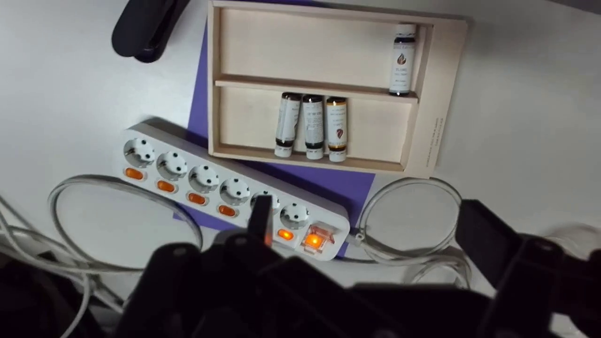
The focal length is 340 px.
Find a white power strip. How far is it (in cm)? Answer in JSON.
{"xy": [202, 181], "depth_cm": 45.3}
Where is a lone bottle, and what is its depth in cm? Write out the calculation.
Location: (402, 66)
Endpoints: (399, 95), (406, 23)
Span in pixels = sqrt((406 - 399)^2 + (95 - 23)^2) = 72 px
Actual span: about 8.1 cm
Distance from the camera = focal length * actual span / span in pixels = 340 * 8.1 / 72 = 38.2 cm
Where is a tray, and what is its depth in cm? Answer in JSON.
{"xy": [444, 89], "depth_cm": 41.1}
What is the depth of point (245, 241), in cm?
11.5
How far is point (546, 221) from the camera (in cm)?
49.2
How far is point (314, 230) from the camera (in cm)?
45.5
